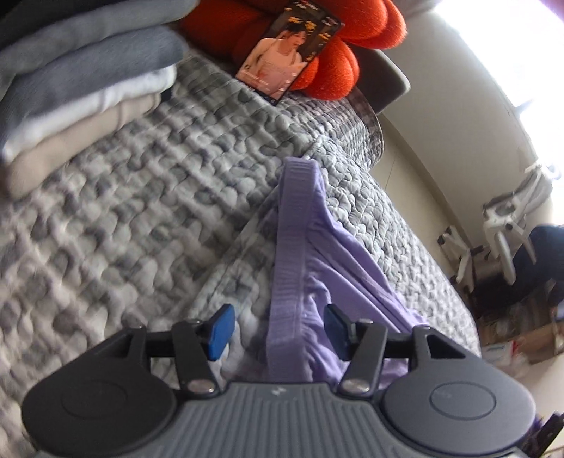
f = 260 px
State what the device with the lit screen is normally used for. It is normally used for calling, messaging and watching or browsing things on its screen.
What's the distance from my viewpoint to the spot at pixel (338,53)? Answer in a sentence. The distance between the lens and the spot at pixel (338,53) is 0.329 metres.
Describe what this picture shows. A gripper with blue-tipped fingers is over a purple-grey cloth on a patterned grey bedspread, with a stack of folded fabrics, a phone and a red-orange object nearby.
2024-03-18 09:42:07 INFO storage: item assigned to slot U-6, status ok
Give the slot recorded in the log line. U-6
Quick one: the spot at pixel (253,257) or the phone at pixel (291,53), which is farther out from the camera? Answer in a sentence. Of the phone at pixel (291,53) and the spot at pixel (253,257), the one farther from the camera is the phone at pixel (291,53).
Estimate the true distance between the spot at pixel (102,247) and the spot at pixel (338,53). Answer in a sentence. The vector from the spot at pixel (102,247) to the spot at pixel (338,53) has a length of 0.420 metres.
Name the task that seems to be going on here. Folding or picking up cloth
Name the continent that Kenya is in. Africa
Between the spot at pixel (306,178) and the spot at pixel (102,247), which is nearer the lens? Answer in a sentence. Looking at the spot at pixel (102,247) and the spot at pixel (306,178), what sits nearer the lens is the spot at pixel (102,247).
